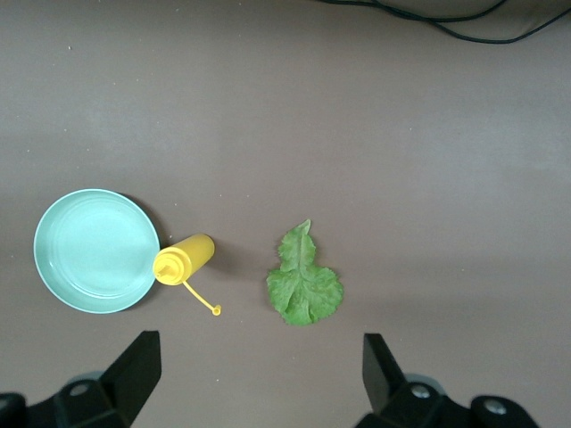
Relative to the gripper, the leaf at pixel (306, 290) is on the right.
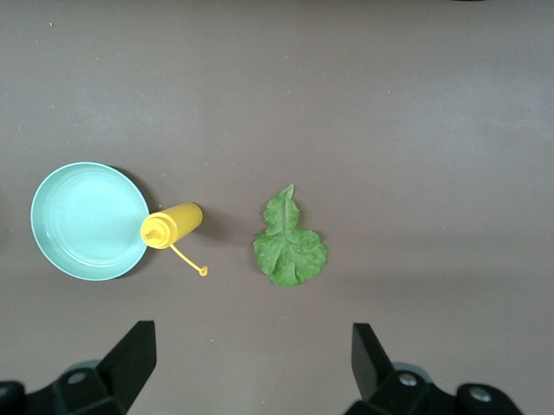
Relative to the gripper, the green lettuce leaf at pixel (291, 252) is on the right.
